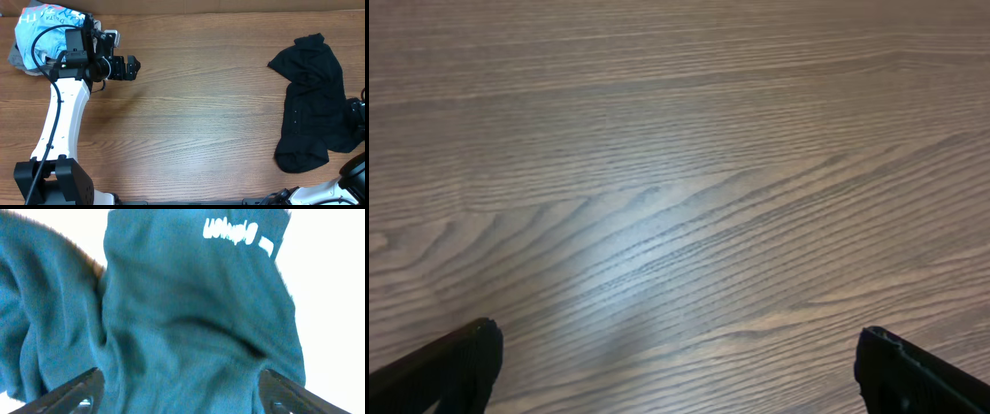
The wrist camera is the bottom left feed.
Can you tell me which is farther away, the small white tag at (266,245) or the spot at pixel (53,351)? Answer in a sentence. For the small white tag at (266,245) versus the spot at pixel (53,351), the deeper object is the spot at pixel (53,351).
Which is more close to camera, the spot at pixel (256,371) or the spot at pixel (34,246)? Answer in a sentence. Comparing how far the spot at pixel (256,371) and the spot at pixel (34,246) are from the camera, the nearer is the spot at pixel (256,371).
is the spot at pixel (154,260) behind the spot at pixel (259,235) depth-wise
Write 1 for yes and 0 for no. 1
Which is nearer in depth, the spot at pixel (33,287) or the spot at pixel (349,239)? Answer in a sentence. In this photo, of the spot at pixel (33,287) and the spot at pixel (349,239), the one closer to the camera is the spot at pixel (349,239).
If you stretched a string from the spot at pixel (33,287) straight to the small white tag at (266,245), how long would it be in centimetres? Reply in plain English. Straight-line distance, the spot at pixel (33,287) to the small white tag at (266,245): 22.7 cm.
